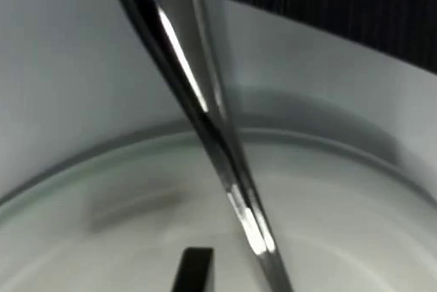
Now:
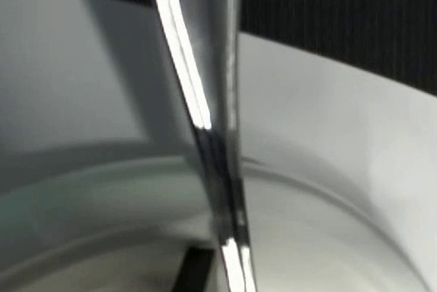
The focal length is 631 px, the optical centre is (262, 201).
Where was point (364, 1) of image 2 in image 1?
out of view
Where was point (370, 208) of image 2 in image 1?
out of view
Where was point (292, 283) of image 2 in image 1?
[360, 251]
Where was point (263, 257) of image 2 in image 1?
[337, 223]
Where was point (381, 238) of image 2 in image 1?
out of view
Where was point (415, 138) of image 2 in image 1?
out of view
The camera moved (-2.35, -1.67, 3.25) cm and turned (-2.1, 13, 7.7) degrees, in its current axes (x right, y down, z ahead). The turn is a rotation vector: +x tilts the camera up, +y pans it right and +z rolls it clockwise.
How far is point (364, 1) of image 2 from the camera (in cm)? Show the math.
In image 1: out of view, so can't triangulate
Depth ≈ 107.1 cm
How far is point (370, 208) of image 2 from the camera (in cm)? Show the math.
In image 1: out of view, so can't triangulate
Depth ≈ 20.3 cm
